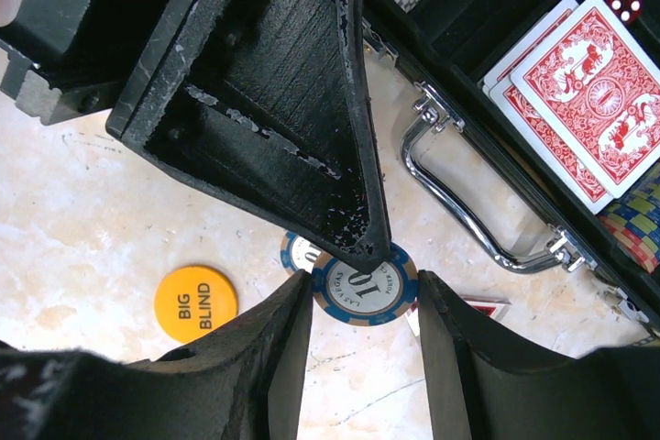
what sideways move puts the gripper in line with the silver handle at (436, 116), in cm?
Just about 3.4 cm right.

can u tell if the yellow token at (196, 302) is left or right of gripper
Left, no doubt.

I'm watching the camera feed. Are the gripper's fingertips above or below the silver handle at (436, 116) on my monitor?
The gripper's fingertips appear below the silver handle at (436, 116) in the photo.

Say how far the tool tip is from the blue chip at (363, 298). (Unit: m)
Roughly 0.008 m.

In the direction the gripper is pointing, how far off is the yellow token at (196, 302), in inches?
It's 1.4 in.

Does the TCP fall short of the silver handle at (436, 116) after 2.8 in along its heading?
Yes

